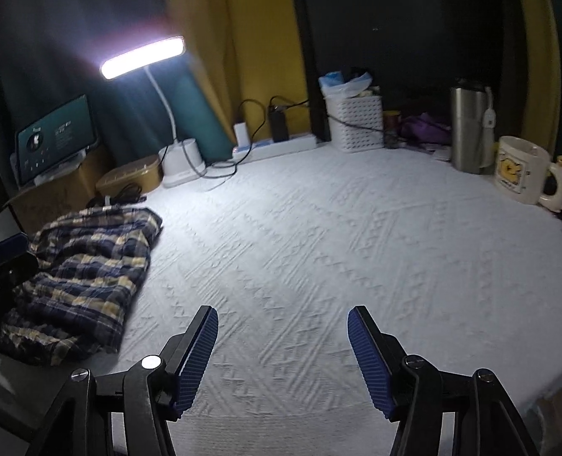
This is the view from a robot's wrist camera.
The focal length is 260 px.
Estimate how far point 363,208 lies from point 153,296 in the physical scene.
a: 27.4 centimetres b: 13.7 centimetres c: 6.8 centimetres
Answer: a
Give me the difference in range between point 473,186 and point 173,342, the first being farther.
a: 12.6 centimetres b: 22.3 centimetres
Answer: b
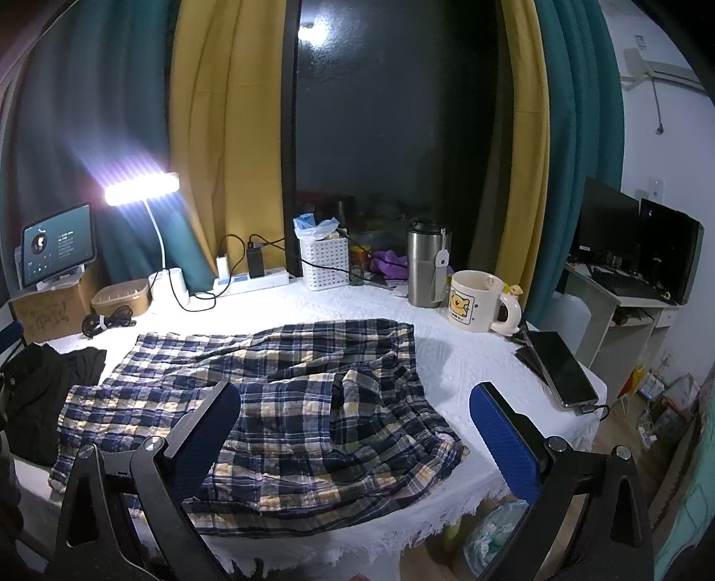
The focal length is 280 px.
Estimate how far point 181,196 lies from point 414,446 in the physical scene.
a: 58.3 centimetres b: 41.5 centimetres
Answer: a
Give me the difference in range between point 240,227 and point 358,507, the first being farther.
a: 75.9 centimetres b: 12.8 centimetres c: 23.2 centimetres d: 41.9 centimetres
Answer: d
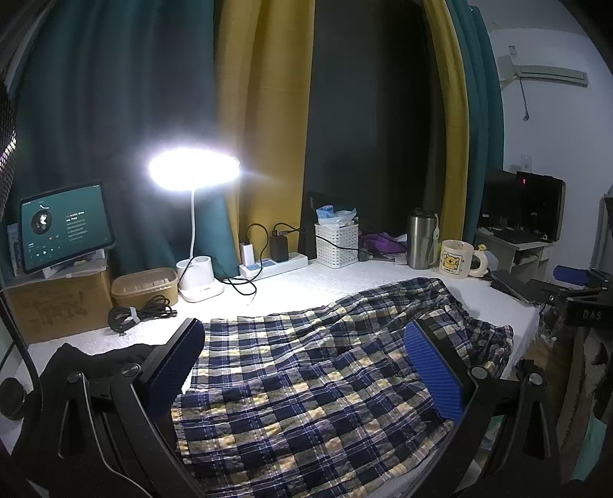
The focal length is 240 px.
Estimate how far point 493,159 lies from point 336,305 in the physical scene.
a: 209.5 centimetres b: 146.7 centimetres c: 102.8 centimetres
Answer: b
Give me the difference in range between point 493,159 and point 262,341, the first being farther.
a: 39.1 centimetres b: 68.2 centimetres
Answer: b
